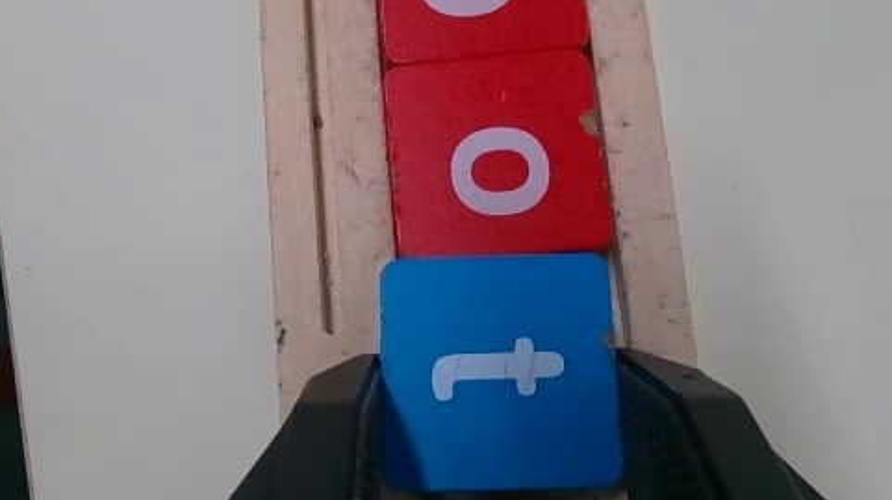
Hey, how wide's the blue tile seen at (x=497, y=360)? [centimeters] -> That'd be about 2.9cm.
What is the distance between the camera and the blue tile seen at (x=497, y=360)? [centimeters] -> Estimated at 9.3cm.
